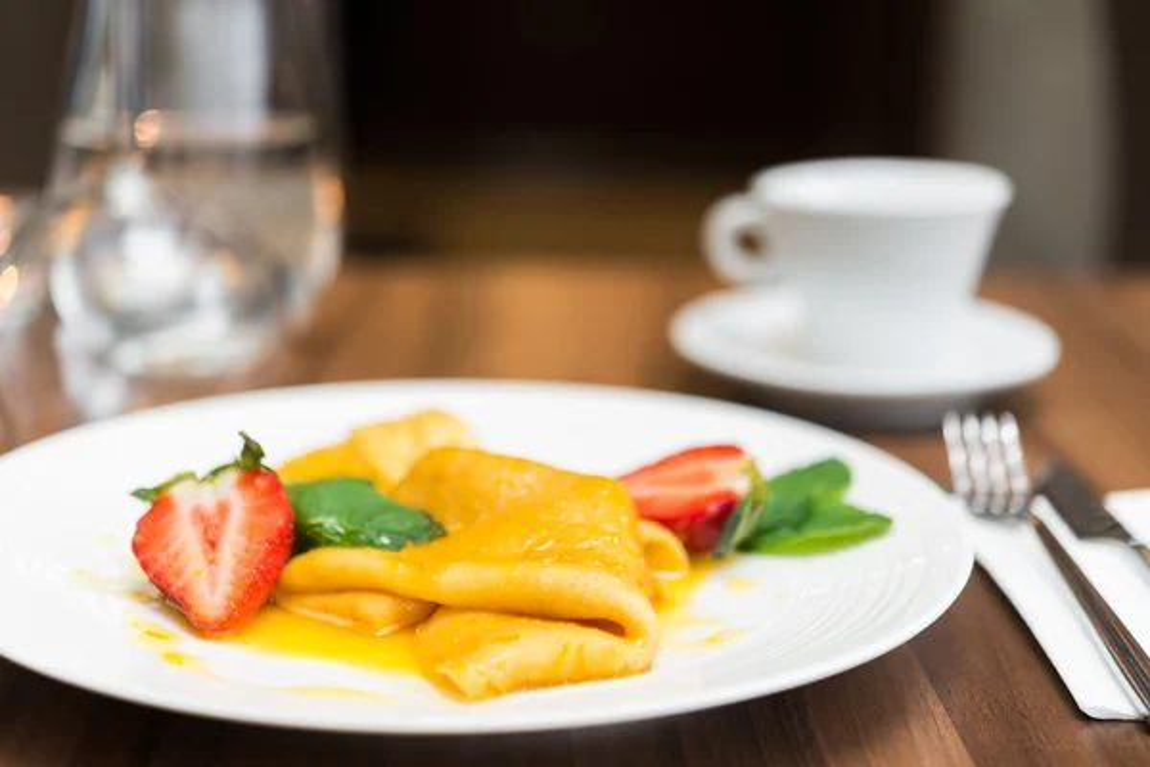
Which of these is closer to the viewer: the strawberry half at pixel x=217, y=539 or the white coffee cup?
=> The strawberry half
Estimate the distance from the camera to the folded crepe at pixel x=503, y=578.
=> Roughly 599 mm
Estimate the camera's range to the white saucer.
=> Roughly 830 mm
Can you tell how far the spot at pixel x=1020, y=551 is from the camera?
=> Roughly 684 mm
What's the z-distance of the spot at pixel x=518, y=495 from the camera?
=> Roughly 655 mm
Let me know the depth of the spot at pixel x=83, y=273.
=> Roughly 882 mm
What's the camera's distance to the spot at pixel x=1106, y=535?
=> Roughly 676 mm
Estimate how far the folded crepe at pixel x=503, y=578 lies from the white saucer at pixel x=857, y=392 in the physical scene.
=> Roughly 265 mm
